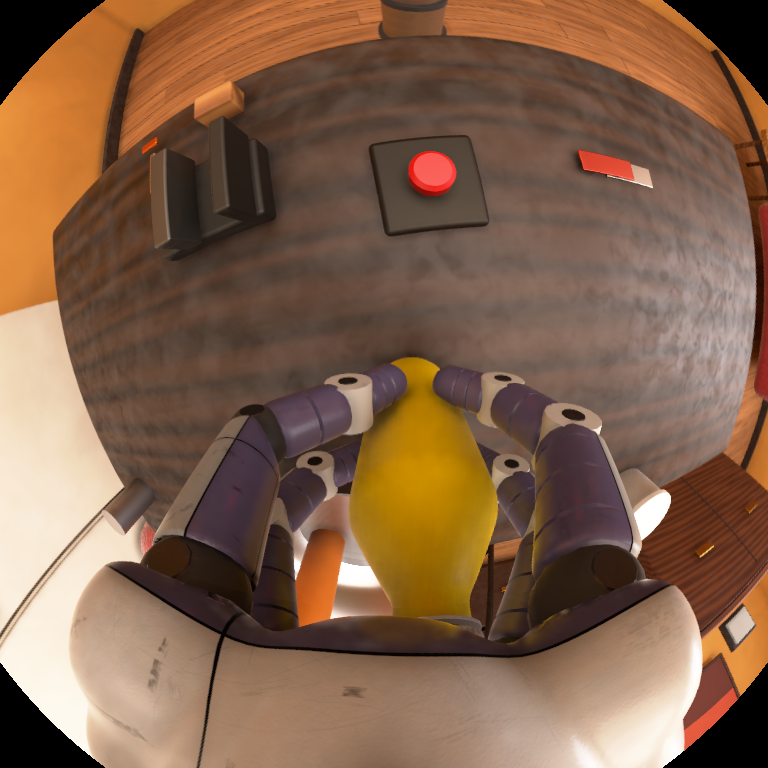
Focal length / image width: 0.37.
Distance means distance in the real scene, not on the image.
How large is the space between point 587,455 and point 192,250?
0.358 m

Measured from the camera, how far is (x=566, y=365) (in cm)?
27.4

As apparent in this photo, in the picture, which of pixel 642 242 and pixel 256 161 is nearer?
pixel 256 161

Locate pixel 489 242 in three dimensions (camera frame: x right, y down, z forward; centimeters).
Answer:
(10.1, -13.5, 23.8)

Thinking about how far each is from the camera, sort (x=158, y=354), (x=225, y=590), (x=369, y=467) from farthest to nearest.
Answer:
(x=158, y=354) > (x=369, y=467) > (x=225, y=590)

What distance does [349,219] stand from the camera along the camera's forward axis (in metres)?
0.238

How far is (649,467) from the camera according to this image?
32.0 cm

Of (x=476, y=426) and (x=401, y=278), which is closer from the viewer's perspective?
(x=401, y=278)

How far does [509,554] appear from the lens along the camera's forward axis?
53.90 inches

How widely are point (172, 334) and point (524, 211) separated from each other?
16.57 inches

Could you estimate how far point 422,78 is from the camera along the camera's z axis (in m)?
0.173

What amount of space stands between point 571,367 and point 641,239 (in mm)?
194

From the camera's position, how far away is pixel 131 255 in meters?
0.248

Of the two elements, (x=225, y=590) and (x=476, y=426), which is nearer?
(x=225, y=590)

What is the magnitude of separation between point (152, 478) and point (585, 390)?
27.02 inches

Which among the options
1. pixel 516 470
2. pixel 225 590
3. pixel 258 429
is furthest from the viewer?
pixel 516 470

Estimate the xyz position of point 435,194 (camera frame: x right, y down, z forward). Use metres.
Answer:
(0.044, -0.162, 0.204)

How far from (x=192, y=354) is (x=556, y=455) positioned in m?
0.364

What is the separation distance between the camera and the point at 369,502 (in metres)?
0.110

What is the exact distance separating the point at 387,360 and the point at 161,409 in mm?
332

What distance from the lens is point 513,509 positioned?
5.66 inches

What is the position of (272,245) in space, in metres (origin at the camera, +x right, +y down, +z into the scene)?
(-0.111, -0.138, 0.248)

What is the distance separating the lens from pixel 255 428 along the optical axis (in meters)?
0.101
